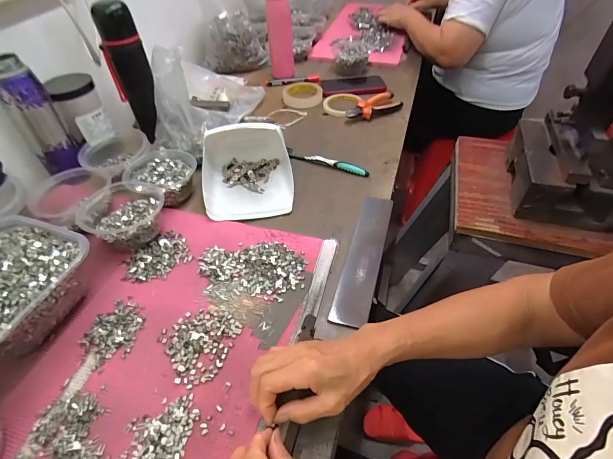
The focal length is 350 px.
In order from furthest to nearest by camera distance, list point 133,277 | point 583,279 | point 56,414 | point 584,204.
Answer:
point 584,204, point 133,277, point 56,414, point 583,279

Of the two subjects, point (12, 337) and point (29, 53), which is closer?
point (12, 337)

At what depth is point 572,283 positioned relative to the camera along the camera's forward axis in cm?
33.5

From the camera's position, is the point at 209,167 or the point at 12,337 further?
the point at 209,167

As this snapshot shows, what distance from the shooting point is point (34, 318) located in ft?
1.280

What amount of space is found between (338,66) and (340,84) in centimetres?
5.4

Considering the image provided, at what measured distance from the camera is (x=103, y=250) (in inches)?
20.71

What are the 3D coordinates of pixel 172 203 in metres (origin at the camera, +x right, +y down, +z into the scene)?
(-0.227, -0.044, 0.586)

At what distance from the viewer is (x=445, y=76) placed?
3.696 ft

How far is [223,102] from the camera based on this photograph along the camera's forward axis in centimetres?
83.0

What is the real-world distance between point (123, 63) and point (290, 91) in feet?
1.231

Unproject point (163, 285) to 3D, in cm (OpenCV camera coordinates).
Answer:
(-19.8, 7.7, 47.8)

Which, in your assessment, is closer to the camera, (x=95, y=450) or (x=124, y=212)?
(x=95, y=450)

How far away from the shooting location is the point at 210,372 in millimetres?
392

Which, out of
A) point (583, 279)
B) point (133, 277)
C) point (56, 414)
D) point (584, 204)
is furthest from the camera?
point (584, 204)

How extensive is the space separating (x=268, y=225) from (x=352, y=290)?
0.183 m

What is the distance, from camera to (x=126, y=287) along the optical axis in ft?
1.566

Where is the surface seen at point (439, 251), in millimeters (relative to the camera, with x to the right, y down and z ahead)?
(396, 65, 1027)

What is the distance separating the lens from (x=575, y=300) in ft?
1.069

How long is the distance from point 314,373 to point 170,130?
539mm

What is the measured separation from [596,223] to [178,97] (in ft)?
2.467

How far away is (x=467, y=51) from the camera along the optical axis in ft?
3.131

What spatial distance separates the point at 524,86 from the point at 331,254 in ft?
3.061
